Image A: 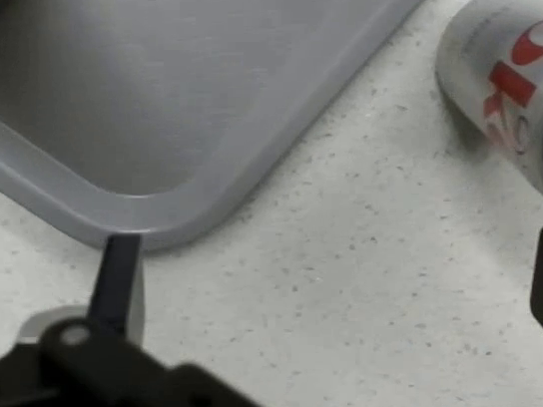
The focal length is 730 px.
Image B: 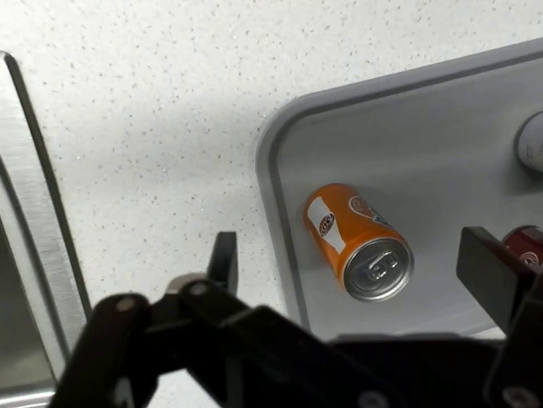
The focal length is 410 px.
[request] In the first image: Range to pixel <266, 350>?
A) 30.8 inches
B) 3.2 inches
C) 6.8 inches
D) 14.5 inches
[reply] D
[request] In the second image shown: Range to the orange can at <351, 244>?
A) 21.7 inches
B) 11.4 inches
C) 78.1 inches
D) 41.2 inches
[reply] B
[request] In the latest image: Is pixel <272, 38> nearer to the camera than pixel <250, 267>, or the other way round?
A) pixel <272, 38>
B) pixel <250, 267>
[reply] A
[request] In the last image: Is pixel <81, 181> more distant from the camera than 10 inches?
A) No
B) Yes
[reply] B
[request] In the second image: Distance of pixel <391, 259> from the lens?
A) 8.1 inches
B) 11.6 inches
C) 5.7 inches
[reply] B
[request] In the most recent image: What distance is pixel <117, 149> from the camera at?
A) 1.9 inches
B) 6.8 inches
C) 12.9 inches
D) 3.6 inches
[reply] C
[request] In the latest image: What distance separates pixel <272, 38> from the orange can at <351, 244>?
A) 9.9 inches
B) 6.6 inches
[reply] B
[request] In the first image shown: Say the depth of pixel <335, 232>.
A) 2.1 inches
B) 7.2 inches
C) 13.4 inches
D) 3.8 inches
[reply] C
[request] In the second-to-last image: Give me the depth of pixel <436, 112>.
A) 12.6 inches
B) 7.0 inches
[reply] A
